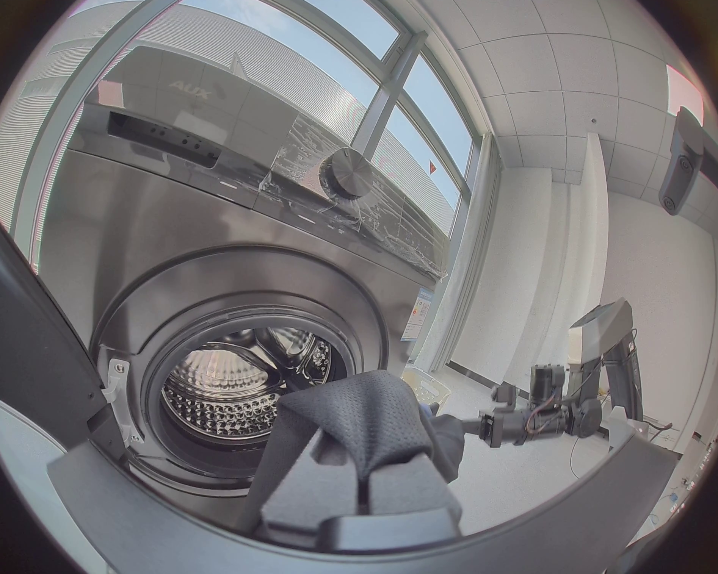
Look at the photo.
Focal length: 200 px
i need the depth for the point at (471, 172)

The camera is 187 centimetres from the point at (471, 172).

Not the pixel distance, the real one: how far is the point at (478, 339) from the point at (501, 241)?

Roughly 123 centimetres.

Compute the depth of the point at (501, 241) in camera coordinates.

It's roughly 206 centimetres from the lens.

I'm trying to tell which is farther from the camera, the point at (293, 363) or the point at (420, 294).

The more distant is the point at (293, 363).

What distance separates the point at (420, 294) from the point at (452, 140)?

Around 203 centimetres, point to point.

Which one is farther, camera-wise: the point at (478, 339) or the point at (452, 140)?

Farther: the point at (478, 339)

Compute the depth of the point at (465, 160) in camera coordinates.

About 182 centimetres.

